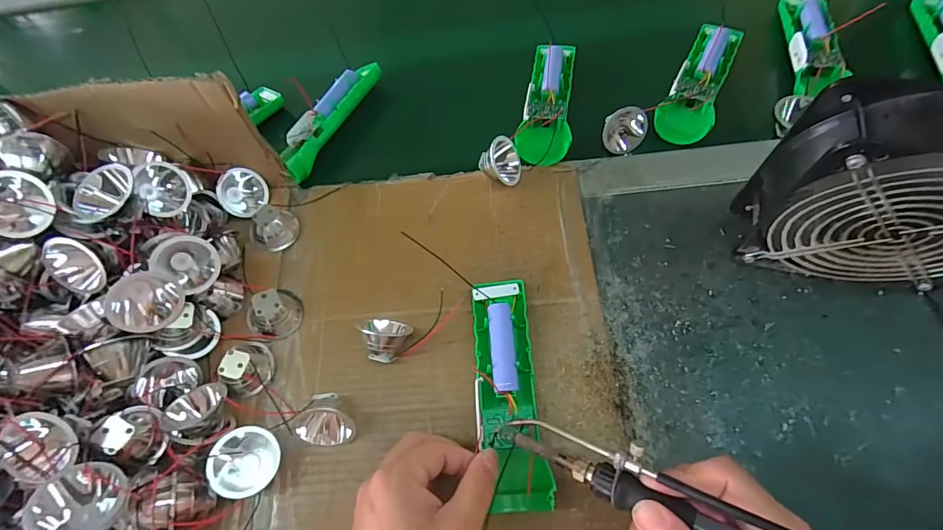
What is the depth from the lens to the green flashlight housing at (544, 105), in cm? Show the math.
Opposite edges: (545, 44), (541, 166)
Real span across the view: about 12.0 cm
Span in the image = sqrt((545 - 541)^2 + (166 - 44)^2) = 122 px
Focal length: about 430 px
Distance = focal length * real span / span in the image = 430 * 12.0 / 122 = 42.3 cm
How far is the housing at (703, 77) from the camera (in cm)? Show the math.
Opposite edges: (714, 24), (675, 145)
Real span across the view: about 12.4 cm
Span in the image = sqrt((714 - 675)^2 + (145 - 24)^2) = 127 px
Distance = focal length * real span / span in the image = 430 * 12.4 / 127 = 42.0 cm
